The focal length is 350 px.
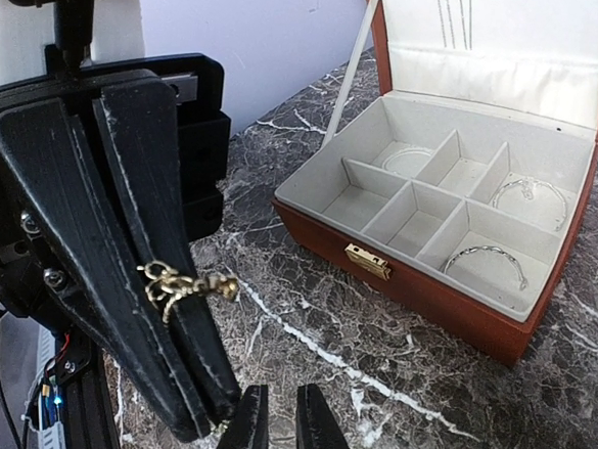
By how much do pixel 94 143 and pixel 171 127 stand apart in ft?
0.06

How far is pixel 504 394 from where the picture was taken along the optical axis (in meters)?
0.18

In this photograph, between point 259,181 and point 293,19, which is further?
point 293,19

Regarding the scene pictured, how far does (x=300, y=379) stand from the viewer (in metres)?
0.24

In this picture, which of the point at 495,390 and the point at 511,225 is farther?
the point at 511,225

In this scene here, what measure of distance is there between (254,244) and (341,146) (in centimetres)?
13.5

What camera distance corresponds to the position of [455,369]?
0.20 metres

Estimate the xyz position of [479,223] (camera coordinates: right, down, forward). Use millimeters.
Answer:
(144, -1, 254)

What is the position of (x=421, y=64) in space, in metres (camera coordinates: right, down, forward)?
(0.125, -0.159, 0.314)

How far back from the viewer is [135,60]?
0.10 meters

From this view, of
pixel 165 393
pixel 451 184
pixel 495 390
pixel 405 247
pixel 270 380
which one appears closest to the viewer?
pixel 165 393

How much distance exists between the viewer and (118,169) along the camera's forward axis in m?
0.06

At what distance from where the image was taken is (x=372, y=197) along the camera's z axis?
1.117 ft

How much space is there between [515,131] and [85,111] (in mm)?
306

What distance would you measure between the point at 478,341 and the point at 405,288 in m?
0.06

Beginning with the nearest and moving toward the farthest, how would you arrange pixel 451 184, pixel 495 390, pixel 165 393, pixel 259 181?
1. pixel 165 393
2. pixel 495 390
3. pixel 451 184
4. pixel 259 181

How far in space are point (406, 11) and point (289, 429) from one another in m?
0.36

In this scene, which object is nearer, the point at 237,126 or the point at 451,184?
the point at 451,184

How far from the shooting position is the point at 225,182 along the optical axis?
0.48 metres

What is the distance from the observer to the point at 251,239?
373 mm

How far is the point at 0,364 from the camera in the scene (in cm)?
39.7

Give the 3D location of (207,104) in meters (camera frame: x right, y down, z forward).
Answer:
(-0.032, -0.042, 0.115)

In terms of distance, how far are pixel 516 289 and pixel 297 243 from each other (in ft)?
0.67
